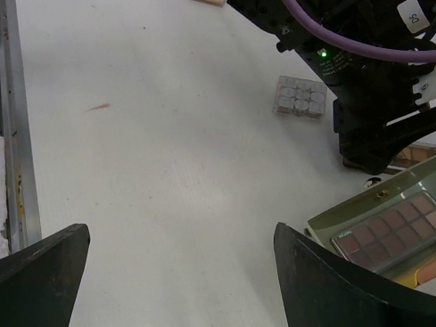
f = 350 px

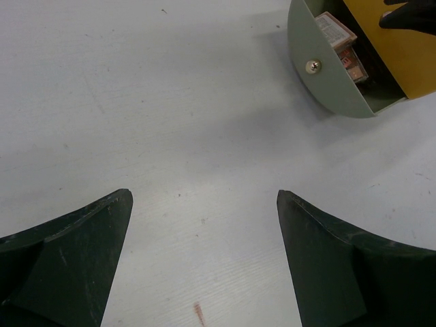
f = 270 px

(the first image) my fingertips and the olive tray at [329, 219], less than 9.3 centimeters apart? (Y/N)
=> N.
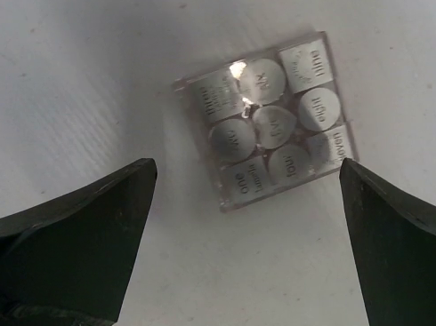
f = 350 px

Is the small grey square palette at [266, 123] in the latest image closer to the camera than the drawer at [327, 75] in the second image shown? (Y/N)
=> Y.
